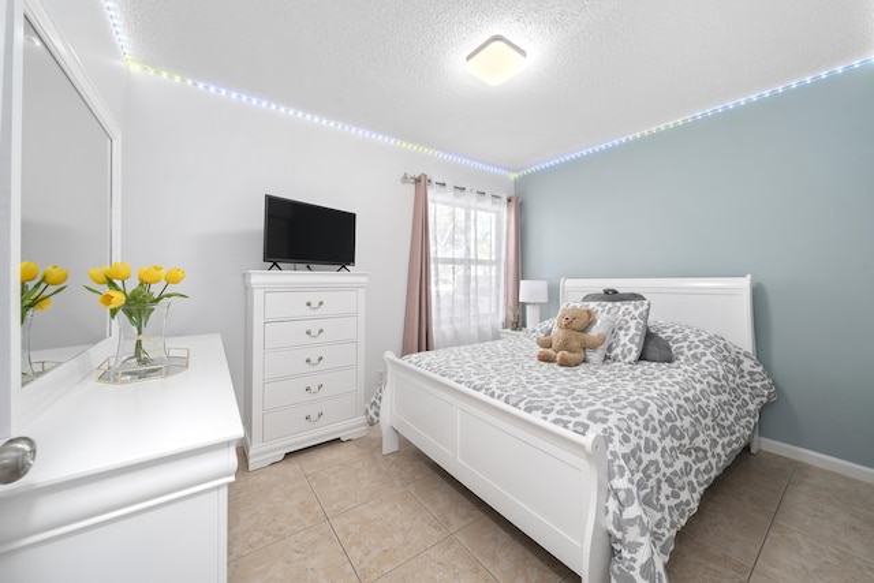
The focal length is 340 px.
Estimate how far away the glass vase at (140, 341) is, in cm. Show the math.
Edges: (134, 307), (134, 381)
Real span ≈ 24.8 cm
Apparent span = 381 - 307 = 74 px
Distance = focal length × real span / apparent span = 340 × 24.8 / 74 = 113.9 cm
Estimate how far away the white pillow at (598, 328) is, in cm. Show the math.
Edges: (606, 314), (590, 363)
Real span ≈ 31.6 cm
Apparent span = √((606 - 590)² + (363 - 314)²) = 52 px
Distance = focal length × real span / apparent span = 340 × 31.6 / 52 = 206.6 cm
